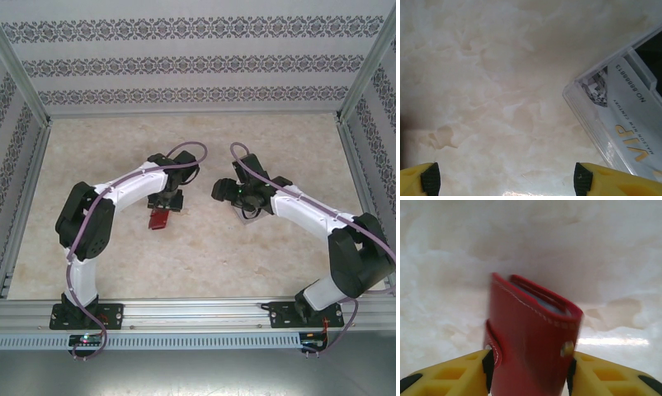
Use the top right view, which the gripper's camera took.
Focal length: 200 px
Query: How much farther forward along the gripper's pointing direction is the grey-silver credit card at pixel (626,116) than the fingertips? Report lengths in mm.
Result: Approximately 33 mm.
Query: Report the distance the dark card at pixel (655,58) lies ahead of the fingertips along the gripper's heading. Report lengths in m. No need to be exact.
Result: 0.03 m from the fingertips.
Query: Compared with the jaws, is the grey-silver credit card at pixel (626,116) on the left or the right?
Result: Looks like right.
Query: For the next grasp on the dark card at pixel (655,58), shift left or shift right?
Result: That's right.
